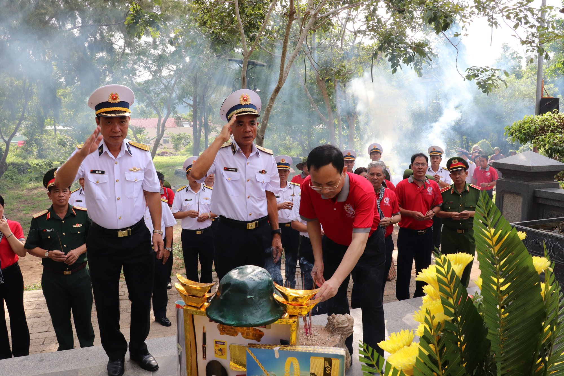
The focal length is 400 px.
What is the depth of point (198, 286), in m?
1.51
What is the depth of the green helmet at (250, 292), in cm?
129.2
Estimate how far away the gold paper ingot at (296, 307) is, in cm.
143.0
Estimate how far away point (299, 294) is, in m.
1.46
